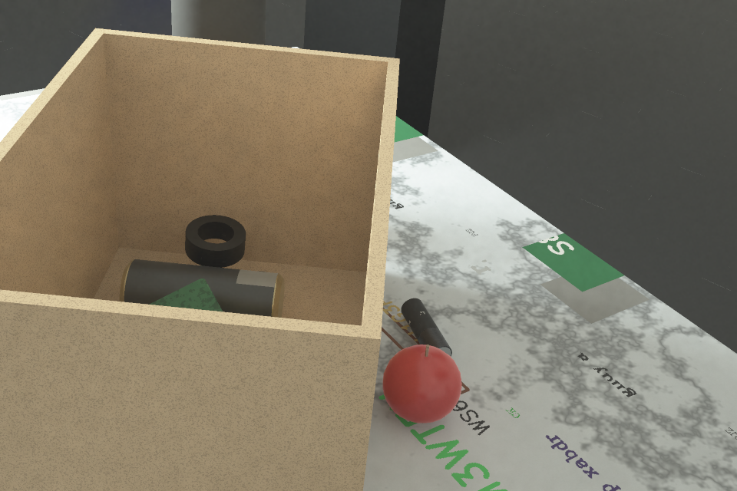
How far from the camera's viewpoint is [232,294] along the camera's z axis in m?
0.790

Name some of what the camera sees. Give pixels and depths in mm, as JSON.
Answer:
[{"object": "battery", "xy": [424, 325], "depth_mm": 825}]

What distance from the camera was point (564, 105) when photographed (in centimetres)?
291.1

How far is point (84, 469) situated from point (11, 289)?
0.158 m

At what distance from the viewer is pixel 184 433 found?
53.0cm

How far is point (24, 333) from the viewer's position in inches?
19.52

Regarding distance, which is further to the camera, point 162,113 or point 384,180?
point 162,113

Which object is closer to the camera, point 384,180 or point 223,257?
point 384,180

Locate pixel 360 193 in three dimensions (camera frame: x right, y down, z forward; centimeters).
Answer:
(-0.7, -4.8, 86.6)

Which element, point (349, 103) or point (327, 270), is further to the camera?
point (327, 270)

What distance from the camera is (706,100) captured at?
3.041 metres

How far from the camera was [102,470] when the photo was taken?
1.803ft

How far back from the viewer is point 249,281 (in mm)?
797

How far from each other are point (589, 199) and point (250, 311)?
5.838 feet

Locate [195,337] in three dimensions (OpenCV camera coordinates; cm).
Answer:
(-9.0, 4.8, 49.1)

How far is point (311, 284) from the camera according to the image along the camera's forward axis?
35.04 inches

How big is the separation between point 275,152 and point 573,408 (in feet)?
1.120

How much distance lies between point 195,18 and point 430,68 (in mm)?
1572
